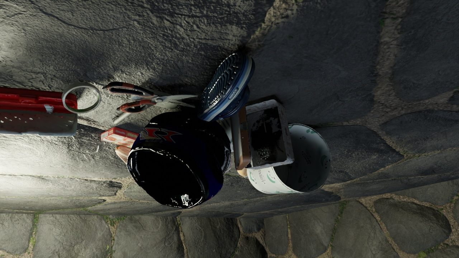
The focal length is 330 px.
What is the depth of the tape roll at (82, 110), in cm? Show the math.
Opposite edges: (61, 98), (101, 98)
Physical size across the line of sight ≈ 9.4 cm
Size in pixels = 101 − 61 = 40 px
Depth = focal length × physical size ÷ size in pixels = 330 × 9.4 ÷ 40 = 77.5 cm
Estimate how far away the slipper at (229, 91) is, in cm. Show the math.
Opposite edges: (249, 56), (208, 121)
Physical size across the line of sight ≈ 17.8 cm
Size in pixels = √((249 − 208)² + (121 − 56)²) = 77 px
Depth = focal length × physical size ÷ size in pixels = 330 × 17.8 ÷ 77 = 76.3 cm
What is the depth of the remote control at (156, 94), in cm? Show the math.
Opposite edges: (131, 95), (177, 106)
Physical size across the line of sight ≈ 12.1 cm
Size in pixels = √((177 − 131)² + (106 − 95)²) = 47 px
Depth = focal length × physical size ÷ size in pixels = 330 × 12.1 ÷ 47 = 85.0 cm
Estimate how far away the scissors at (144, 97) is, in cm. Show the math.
Opposite edges: (102, 88), (189, 104)
Physical size across the line of sight ≈ 21.5 cm
Size in pixels = √((189 − 102)² + (104 − 88)²) = 88 px
Depth = focal length × physical size ÷ size in pixels = 330 × 21.5 ÷ 88 = 80.6 cm
